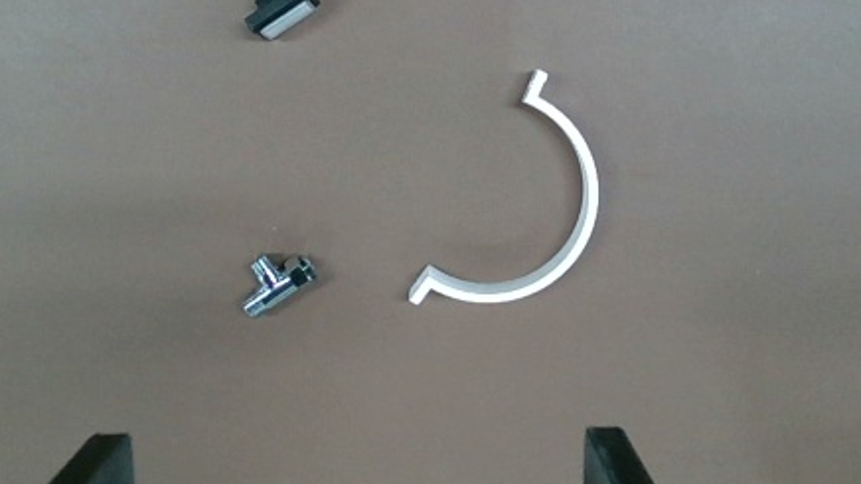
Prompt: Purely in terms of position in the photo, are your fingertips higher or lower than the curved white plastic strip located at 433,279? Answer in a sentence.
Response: In the photo, the fingertips appear lower than the curved white plastic strip located at 433,279.

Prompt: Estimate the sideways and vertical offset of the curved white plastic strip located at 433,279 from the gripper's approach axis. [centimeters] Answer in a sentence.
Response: The in-plane displacement from the gripper axis to the curved white plastic strip located at 433,279 amounts to 2.6 cm to the right and 6.3 cm down.

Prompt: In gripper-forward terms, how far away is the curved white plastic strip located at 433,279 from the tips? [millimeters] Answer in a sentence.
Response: Along where the gripper points, the separation between its tips and the curved white plastic strip located at 433,279 is 401 mm.

